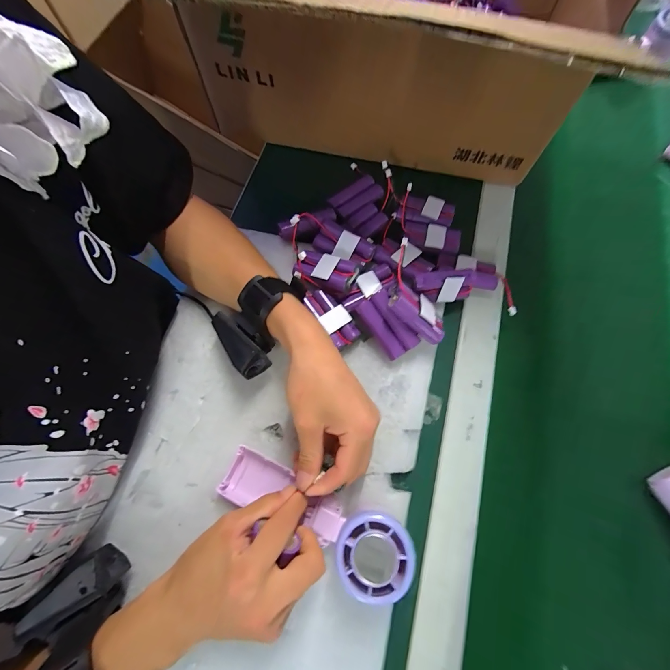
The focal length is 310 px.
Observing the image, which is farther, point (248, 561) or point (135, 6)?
point (135, 6)

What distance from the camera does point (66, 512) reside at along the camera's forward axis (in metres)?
0.206

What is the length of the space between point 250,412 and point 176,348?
0.103 m

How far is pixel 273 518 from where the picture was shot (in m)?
0.228

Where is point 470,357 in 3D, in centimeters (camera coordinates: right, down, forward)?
(14.7, 2.4, 33.9)

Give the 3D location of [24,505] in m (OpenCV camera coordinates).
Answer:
(-0.185, 0.101, 0.185)

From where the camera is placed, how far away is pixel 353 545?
0.226m

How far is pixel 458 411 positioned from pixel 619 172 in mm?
484

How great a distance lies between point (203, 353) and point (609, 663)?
1.612 ft

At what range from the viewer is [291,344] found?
253 mm

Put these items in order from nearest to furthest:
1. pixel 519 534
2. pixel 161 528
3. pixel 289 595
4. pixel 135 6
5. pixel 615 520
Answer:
pixel 289 595 < pixel 161 528 < pixel 615 520 < pixel 519 534 < pixel 135 6

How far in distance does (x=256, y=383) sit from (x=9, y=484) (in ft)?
0.592

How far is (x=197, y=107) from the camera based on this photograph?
2.543 ft

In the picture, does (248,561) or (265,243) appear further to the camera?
(265,243)

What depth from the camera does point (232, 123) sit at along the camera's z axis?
1.378 feet

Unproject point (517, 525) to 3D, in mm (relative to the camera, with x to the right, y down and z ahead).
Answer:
(235, 246, 403)

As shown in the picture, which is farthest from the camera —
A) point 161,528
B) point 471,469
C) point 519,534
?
point 519,534

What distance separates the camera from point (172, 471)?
0.285 meters

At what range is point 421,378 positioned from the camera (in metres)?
0.313

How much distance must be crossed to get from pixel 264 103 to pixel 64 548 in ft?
1.532

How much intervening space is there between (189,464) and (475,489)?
269mm

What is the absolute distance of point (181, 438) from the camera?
0.294 m

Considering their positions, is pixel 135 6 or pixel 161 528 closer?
pixel 161 528
